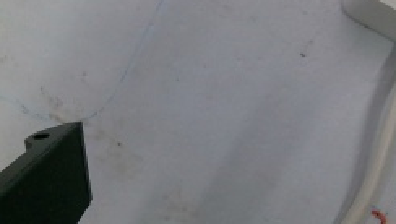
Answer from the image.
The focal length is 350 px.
Measured from the camera, point column 13, row 4 is 0.189 m away.
As far as I can tell, point column 25, row 213 is 0.073 m from the camera.
The depth of point column 103, row 125 is 0.185 m.
The estimated distance from point column 13, row 4 to point column 103, row 125 is 0.078 m.
From the viewpoint, point column 279, row 168 is farther than point column 60, row 132 by approximately 0.084 m.
The depth of point column 382, row 159 is 0.164 m.
